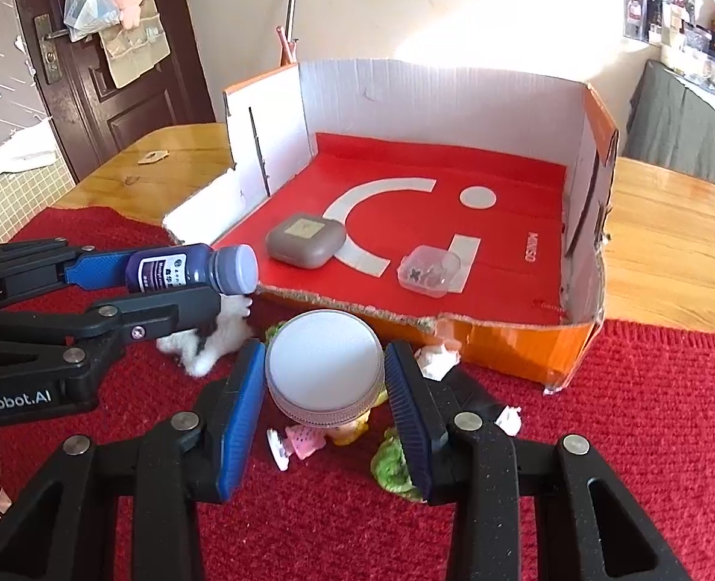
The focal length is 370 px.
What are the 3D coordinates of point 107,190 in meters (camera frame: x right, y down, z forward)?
(-0.346, -0.134, 0.421)

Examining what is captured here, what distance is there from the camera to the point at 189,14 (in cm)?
120.3

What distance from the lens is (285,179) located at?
1.156 ft

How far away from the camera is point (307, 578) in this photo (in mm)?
123

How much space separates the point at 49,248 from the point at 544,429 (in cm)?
26.0

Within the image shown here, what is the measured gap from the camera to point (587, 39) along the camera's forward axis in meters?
0.837

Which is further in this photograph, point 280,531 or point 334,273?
point 334,273

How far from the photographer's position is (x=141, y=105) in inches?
47.00

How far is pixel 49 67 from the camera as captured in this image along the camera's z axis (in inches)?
29.12

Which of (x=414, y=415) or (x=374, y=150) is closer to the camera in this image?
(x=414, y=415)

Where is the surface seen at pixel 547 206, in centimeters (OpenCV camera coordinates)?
(16.2, -6.7, 28.1)

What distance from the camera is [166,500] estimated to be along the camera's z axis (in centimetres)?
5.2

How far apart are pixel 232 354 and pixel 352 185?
0.193m

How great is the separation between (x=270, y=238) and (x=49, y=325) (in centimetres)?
17.4

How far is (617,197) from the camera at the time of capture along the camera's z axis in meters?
0.300

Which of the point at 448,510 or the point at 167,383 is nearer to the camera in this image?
the point at 448,510

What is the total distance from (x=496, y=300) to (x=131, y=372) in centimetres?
23.1

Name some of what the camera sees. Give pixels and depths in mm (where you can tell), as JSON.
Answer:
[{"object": "clear little box", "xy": [429, 272]}, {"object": "grey case", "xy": [305, 238], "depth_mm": 246}, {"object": "white round lid", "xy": [324, 371], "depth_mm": 114}]
